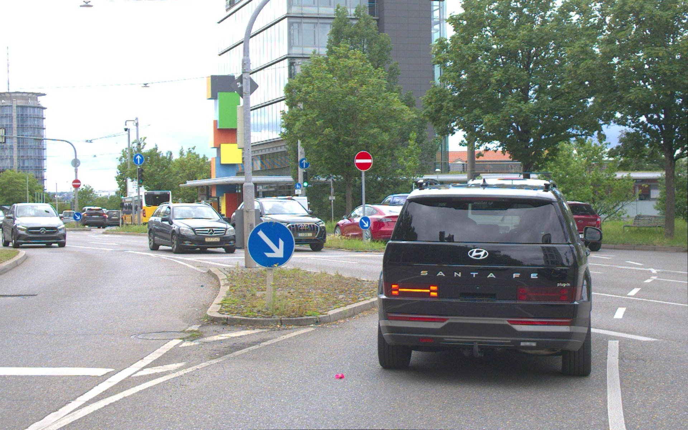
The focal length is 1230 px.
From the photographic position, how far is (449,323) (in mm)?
9848

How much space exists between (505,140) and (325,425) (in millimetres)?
39549

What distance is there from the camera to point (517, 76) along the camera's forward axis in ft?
141

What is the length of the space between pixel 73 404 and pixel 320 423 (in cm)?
204

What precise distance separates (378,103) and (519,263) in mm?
49524

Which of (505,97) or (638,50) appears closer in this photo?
(638,50)

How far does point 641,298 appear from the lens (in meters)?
20.6

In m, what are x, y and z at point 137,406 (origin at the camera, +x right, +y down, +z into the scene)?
(-1.59, 1.51, 9.56)

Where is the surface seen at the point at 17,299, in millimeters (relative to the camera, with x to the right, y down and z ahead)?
(-5187, 1411, 19658)

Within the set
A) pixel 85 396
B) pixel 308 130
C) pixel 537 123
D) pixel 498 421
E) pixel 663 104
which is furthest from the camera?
pixel 308 130

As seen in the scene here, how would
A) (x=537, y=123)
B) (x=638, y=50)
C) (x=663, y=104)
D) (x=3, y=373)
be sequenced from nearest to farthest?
(x=3, y=373) < (x=663, y=104) < (x=638, y=50) < (x=537, y=123)

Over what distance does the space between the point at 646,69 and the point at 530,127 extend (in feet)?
27.8

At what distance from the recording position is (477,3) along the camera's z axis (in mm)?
45436

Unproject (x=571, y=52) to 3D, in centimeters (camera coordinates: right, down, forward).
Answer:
(802, -550, 4297)

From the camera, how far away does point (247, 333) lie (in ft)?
48.3

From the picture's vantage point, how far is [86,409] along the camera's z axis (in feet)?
30.9

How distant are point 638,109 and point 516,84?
6.13 m

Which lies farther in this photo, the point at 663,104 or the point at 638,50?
the point at 638,50

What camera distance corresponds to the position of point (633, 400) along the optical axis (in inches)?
407

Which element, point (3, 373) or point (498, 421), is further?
point (3, 373)

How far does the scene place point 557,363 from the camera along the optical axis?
31.9 feet

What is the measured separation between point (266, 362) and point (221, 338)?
2.39 metres

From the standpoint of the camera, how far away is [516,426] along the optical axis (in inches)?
362
